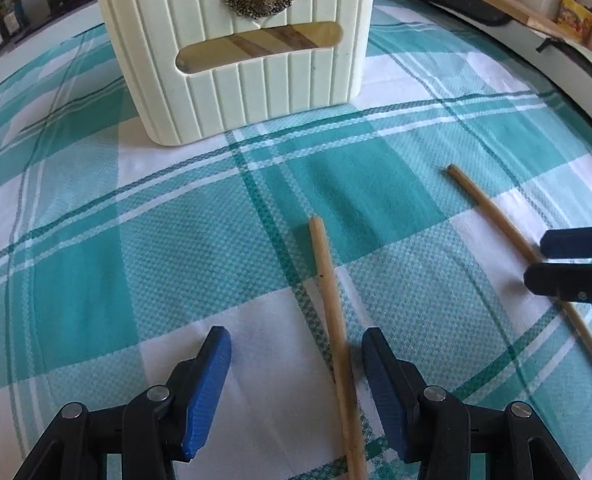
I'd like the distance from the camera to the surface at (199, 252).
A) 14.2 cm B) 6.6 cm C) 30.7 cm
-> A) 14.2 cm
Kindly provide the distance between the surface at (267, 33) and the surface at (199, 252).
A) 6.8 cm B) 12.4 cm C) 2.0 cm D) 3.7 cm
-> B) 12.4 cm
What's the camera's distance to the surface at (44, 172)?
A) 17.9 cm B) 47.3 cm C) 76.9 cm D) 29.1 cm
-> A) 17.9 cm
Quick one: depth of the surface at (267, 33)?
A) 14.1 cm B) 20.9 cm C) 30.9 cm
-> A) 14.1 cm
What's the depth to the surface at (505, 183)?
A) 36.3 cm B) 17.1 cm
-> B) 17.1 cm
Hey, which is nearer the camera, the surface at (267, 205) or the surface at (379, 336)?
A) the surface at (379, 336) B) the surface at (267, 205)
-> A) the surface at (379, 336)
